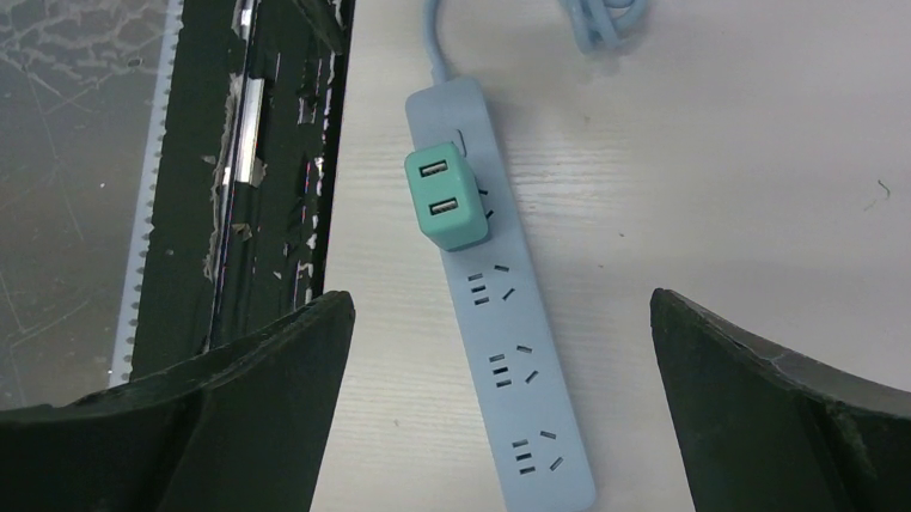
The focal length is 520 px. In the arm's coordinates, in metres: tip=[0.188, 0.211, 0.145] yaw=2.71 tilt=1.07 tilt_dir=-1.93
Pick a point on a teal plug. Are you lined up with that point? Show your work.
Teal plug: pixel (438, 170)
Going straight down, the gripper lands at: (530, 313)
Gap right in the image ≈ -0.036 m
Gap up in the image ≈ 0.062 m
Image right, in the arm's axes = (cos(yaw), sin(yaw)) = (cos(2.71), sin(2.71)) = (-0.908, 0.418)
Image up, in the arm's axes = (-sin(yaw), cos(yaw)) = (-0.418, -0.908)
Move = gap right × image right + gap up × image up = -0.036 × (-0.908, 0.418) + 0.062 × (-0.418, -0.908) = (0.007, -0.071) m
Target = tip + move = (0.188, 0.211) + (0.007, -0.071) = (0.195, 0.140) m
Distance to move = √(0.007² + (-0.071)²) = 0.071 m
Lined up (within 0.02 m)? 0.071 ≥ 0.02, so no
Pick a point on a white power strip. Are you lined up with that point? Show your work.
White power strip: pixel (546, 485)
Going straight down, the gripper lands at: (530, 313)
Gap right in the image ≈ 0.007 m
Gap up in the image ≈ -0.080 m
Image right, in the arm's axes = (cos(yaw), sin(yaw)) = (cos(2.71), sin(2.71)) = (-0.908, 0.418)
Image up, in the arm's axes = (-sin(yaw), cos(yaw)) = (-0.418, -0.908)
Move = gap right × image right + gap up × image up = 0.007 × (-0.908, 0.418) + (-0.080) × (-0.418, -0.908) = (0.027, 0.076) m
Target = tip + move = (0.188, 0.211) + (0.027, 0.076) = (0.215, 0.287) m
Distance to move = √(0.027² + 0.076²) = 0.081 m
Lined up (within 0.02 m)? 0.081 ≥ 0.02, so no
